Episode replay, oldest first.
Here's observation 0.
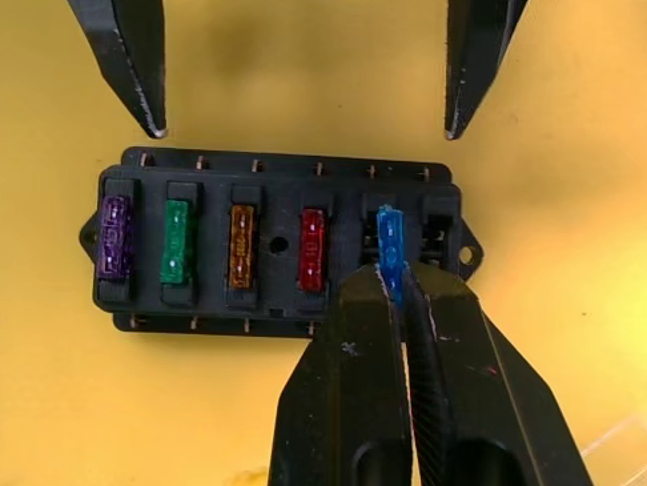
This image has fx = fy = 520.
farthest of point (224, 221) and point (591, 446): point (591, 446)
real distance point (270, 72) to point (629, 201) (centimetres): 11.7
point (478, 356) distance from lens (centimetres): 6.8
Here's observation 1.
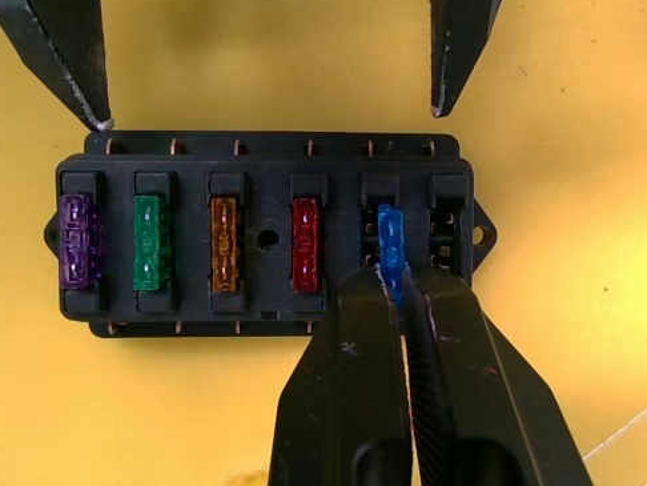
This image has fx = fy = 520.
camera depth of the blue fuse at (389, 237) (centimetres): 11.0
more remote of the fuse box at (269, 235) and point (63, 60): fuse box at (269, 235)
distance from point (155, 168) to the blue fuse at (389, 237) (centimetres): 5.4
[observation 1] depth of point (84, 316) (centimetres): 12.0
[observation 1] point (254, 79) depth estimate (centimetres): 13.8
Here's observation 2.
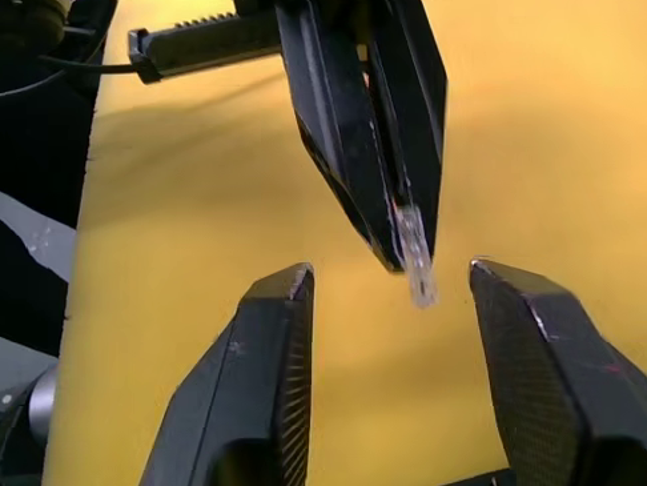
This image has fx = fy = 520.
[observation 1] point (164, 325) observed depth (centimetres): 13.0
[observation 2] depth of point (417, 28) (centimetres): 11.7
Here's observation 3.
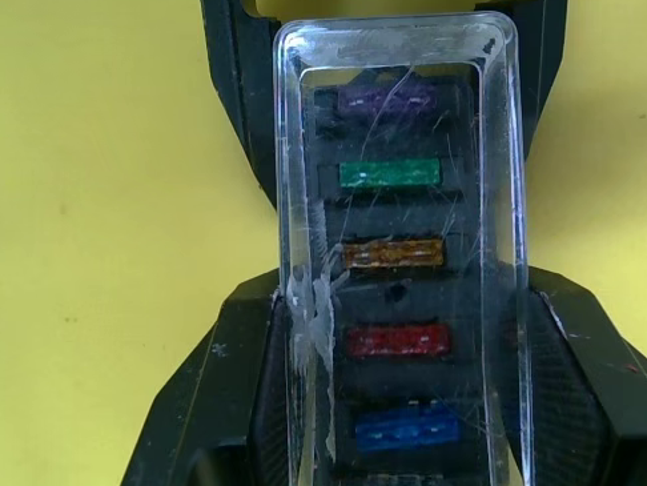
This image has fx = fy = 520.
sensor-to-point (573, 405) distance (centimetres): 6.4
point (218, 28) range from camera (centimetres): 10.7
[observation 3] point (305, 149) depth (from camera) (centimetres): 9.4
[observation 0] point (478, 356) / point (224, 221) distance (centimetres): 8.3
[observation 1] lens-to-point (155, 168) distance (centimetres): 11.8
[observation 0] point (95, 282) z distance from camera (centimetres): 13.1
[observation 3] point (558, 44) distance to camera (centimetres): 10.3
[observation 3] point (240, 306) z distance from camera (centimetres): 7.7
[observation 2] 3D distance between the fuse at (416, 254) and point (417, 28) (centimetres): 5.4
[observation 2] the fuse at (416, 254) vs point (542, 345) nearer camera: point (542, 345)
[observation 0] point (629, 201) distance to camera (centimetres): 15.8
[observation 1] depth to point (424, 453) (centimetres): 7.1
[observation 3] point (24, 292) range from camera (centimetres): 13.5
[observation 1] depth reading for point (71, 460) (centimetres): 14.0
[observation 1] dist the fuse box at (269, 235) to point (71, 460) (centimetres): 8.2
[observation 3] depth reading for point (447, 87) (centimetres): 9.1
